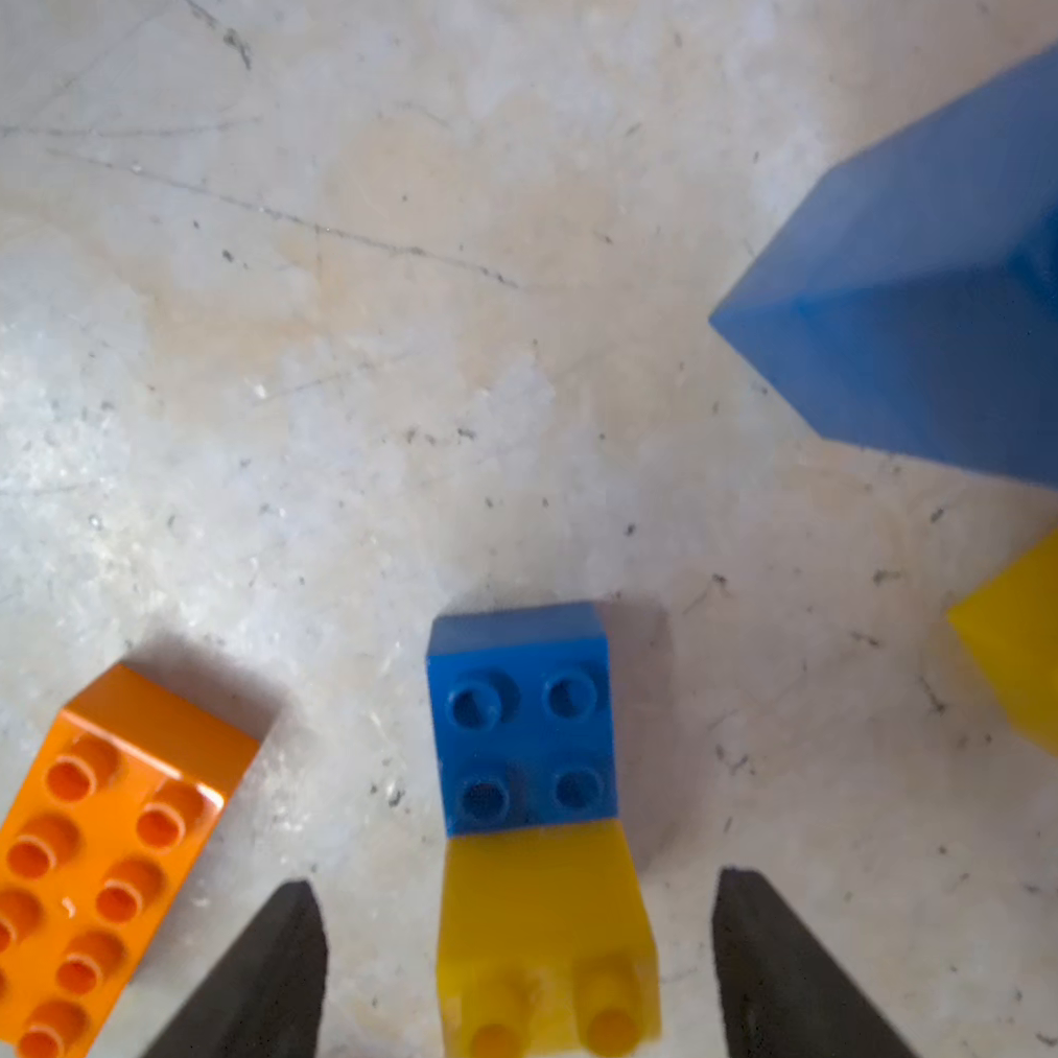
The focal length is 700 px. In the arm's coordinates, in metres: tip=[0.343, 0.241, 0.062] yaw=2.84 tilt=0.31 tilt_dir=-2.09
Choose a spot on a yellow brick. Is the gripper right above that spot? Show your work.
Yellow brick: pixel (537, 941)
Where the gripper would land: (506, 831)
Error right in the picture ~ 0.004 m
Error up in the picture ~ -0.006 m
Picture right, in the arm's axes = (cos(yaw), sin(yaw)) = (cos(2.84), sin(2.84)) = (-0.955, 0.297)
Picture up, in the arm's axes = (-sin(yaw), cos(yaw)) = (-0.297, -0.955)
Move = error right * picture right + error up * picture up = 0.004 * (-0.955, 0.297) + (-0.006) * (-0.297, -0.955) = (-0.002, 0.007) m
Goal = tip + move = (0.343, 0.241) + (-0.002, 0.007) = (0.341, 0.248) m
Distance to move = sqrt((-0.002)**2 + 0.007**2) = 0.007 m
Lined up (within 0.02 m)? 0.007 < 0.02, so yes
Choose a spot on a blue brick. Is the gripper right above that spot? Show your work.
Blue brick: pixel (521, 730)
Where the gripper would land: (506, 831)
Error right in the picture ~ 0.003 m
Error up in the picture ~ 0.014 m
Picture right, in the arm's axes = (cos(yaw), sin(yaw)) = (cos(2.84), sin(2.84)) = (-0.955, 0.297)
Picture up, in the arm's axes = (-sin(yaw), cos(yaw)) = (-0.297, -0.955)
Move = error right * picture right + error up * picture up = 0.003 * (-0.955, 0.297) + 0.014 * (-0.297, -0.955) = (-0.007, -0.012) m
Goal = tip + move = (0.343, 0.241) + (-0.007, -0.012) = (0.336, 0.229) m
Distance to move = sqrt((-0.007)**2 + (-0.012)**2) = 0.014 m
Lined up (within 0.02 m)? 0.014 < 0.02, so yes
